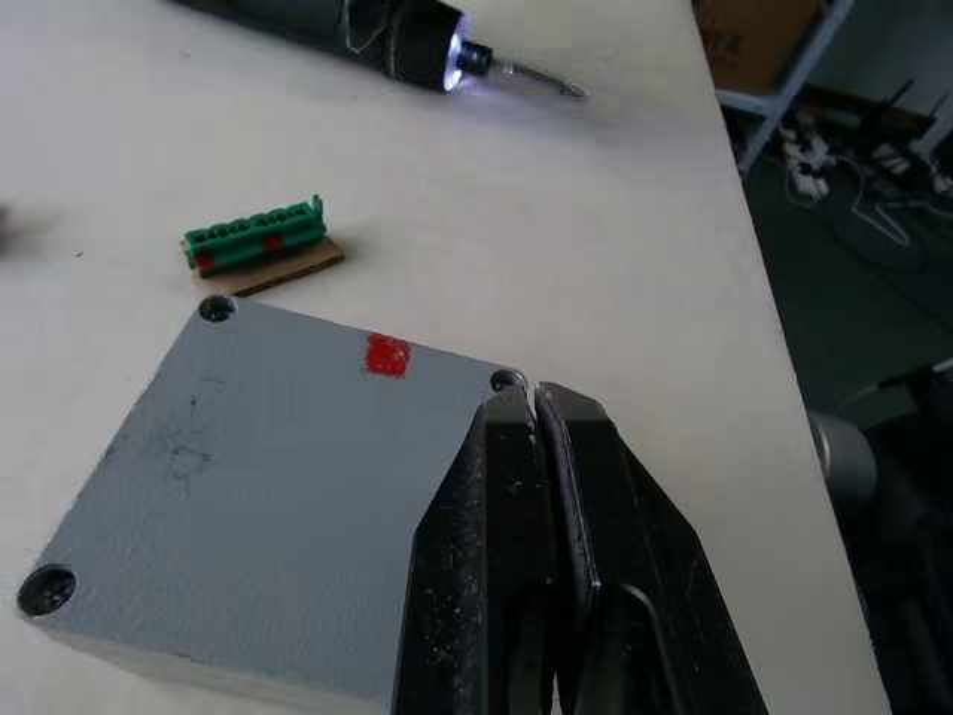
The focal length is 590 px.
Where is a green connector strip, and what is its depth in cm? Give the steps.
Location: (219, 246)
Opposite edges: (187, 257), (321, 219)
Size in pixels = sqrt((321 - 187)^2 + (257 - 219)^2) = 139 px
Physical size ≈ 4.7 cm
Distance = focal length * physical size / size in pixels = 590 * 4.7 / 139 = 19.9 cm
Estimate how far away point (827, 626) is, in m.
0.17
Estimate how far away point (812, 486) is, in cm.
20.2
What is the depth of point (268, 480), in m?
0.11
